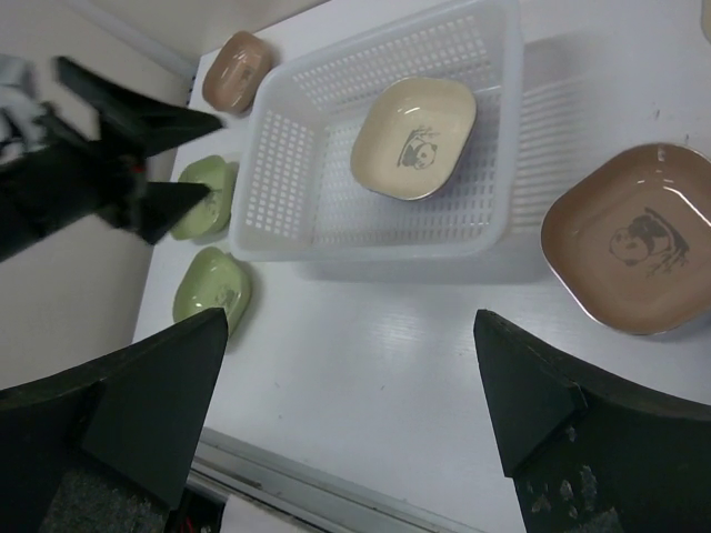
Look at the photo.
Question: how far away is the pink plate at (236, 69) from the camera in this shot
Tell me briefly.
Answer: Close to 80.8 cm.

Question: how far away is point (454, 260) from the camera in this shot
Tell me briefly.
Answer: Close to 47.7 cm.

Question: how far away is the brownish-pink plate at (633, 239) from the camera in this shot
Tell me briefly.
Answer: Close to 38.3 cm.

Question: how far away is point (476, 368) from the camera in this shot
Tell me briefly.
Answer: Close to 43.7 cm.

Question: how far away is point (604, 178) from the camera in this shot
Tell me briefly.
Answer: Close to 38.7 cm.

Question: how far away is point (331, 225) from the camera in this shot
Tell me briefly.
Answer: Close to 59.0 cm.

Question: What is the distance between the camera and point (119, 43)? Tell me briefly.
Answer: About 85.1 cm.

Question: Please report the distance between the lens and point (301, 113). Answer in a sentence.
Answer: The depth is 61.3 cm.

